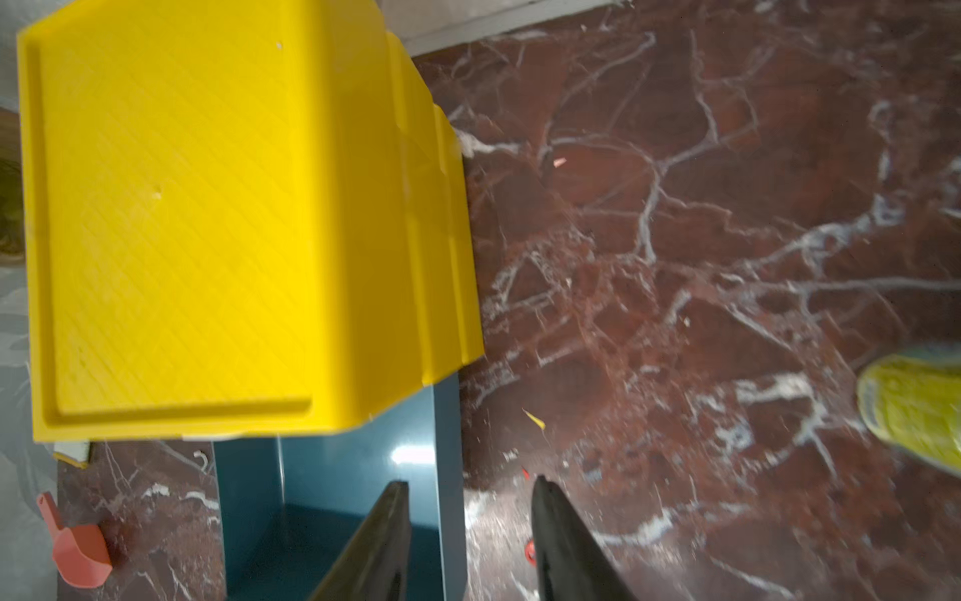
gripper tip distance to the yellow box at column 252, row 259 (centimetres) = 11.9
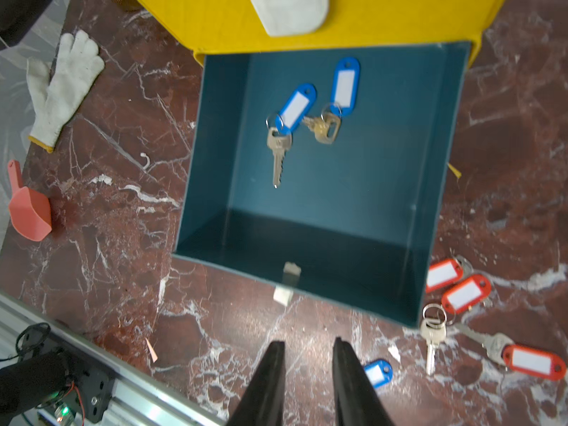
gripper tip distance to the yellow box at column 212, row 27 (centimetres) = 19.5
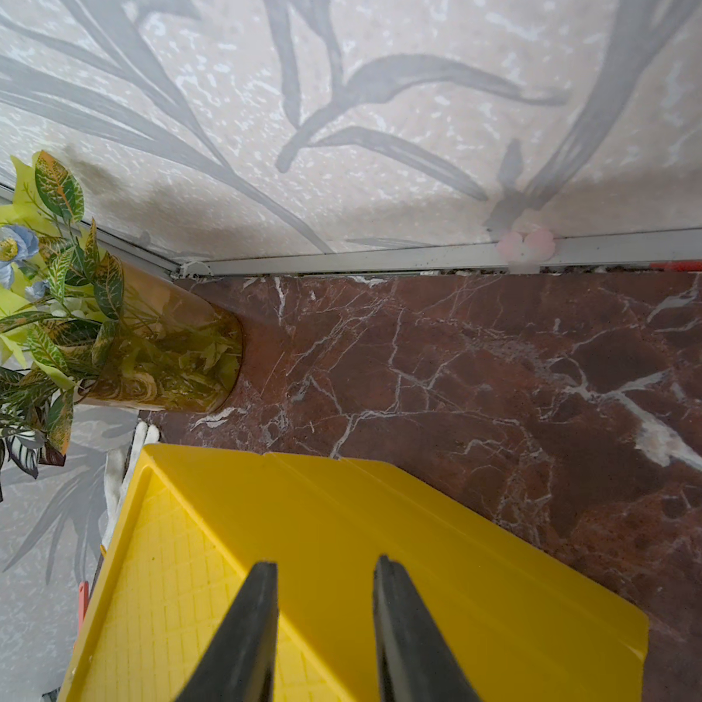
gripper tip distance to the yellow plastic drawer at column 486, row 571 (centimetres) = 13.4
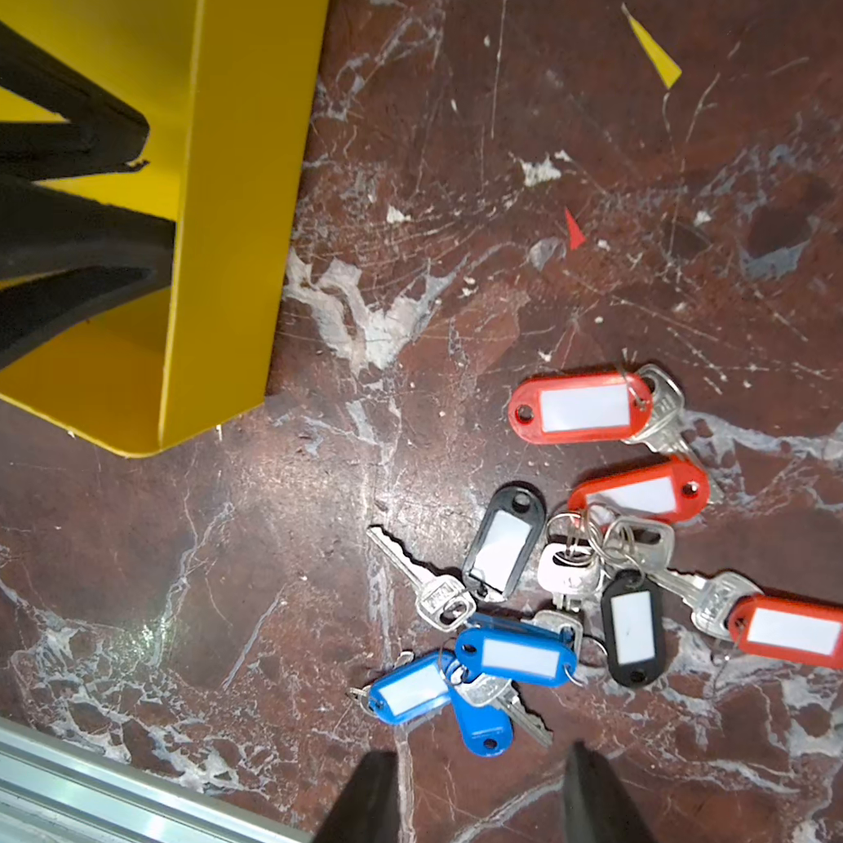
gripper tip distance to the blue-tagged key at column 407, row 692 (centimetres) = 16.0
